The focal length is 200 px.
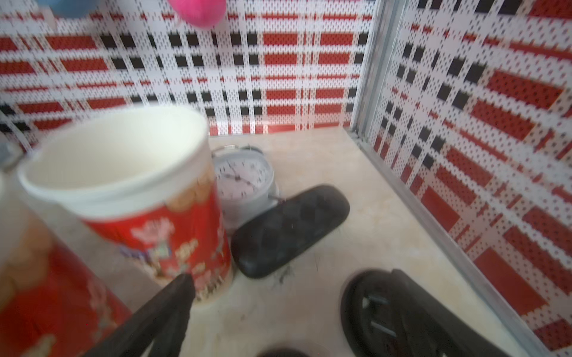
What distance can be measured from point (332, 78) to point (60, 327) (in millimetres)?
503

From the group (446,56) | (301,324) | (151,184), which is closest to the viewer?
(151,184)

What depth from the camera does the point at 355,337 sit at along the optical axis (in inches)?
7.09

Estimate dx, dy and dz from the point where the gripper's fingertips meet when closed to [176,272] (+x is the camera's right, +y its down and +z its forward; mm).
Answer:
(-82, 15, 49)

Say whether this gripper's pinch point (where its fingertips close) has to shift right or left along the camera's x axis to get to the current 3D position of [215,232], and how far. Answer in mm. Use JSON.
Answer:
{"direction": "left", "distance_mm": 56}

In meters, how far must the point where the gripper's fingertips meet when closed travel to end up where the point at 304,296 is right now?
0.14

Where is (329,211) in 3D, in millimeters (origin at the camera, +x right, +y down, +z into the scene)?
(53, 42, 255)

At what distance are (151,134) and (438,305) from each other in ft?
0.60

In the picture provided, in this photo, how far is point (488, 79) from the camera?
0.847 ft

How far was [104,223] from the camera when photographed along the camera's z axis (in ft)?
0.32

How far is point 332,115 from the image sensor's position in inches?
20.03

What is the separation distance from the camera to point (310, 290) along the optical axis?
0.22 metres

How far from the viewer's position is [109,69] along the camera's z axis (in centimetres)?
38.6

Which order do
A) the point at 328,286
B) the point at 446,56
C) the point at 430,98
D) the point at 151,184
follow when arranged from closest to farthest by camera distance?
the point at 151,184
the point at 328,286
the point at 446,56
the point at 430,98

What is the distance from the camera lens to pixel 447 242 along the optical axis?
30.3cm

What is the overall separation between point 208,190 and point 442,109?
375 millimetres

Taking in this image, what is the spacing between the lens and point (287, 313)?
201 mm

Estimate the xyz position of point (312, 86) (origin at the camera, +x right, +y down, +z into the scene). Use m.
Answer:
(0.056, -0.193, 0.463)

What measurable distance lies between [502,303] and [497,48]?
0.972 ft

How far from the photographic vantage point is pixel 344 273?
231mm

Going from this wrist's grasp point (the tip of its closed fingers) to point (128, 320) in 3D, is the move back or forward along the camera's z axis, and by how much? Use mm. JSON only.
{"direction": "back", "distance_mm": 28}

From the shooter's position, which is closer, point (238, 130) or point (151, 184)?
point (151, 184)

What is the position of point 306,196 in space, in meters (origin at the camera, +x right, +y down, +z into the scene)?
(0.024, 0.026, 0.263)

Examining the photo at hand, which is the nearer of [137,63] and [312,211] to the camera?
[312,211]

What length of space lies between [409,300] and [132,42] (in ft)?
1.71

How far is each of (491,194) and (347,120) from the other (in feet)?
1.06

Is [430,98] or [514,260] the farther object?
[430,98]
